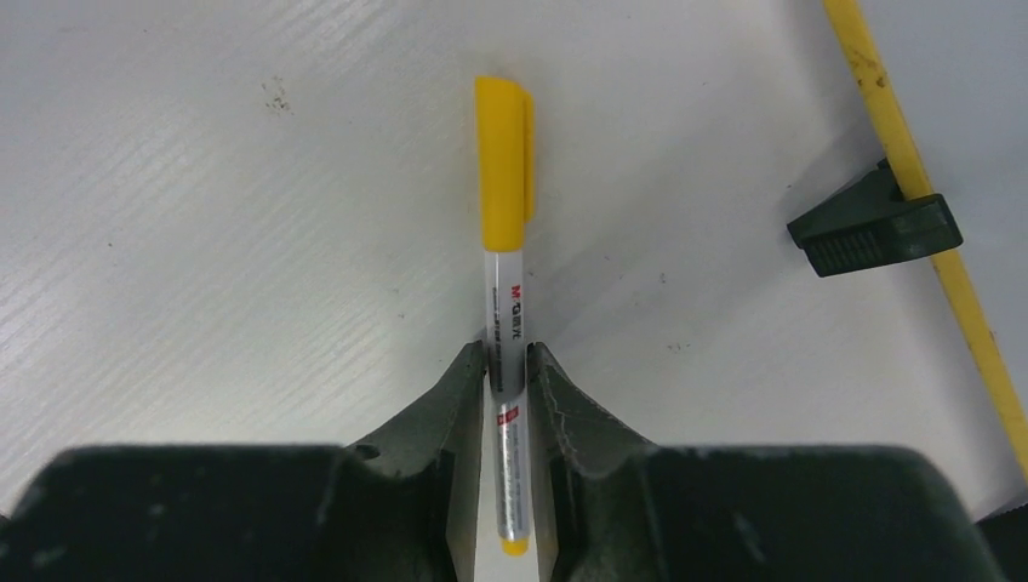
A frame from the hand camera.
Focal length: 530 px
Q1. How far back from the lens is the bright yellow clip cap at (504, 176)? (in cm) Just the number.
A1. 12.8

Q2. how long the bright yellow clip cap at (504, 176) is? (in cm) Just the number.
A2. 4.1

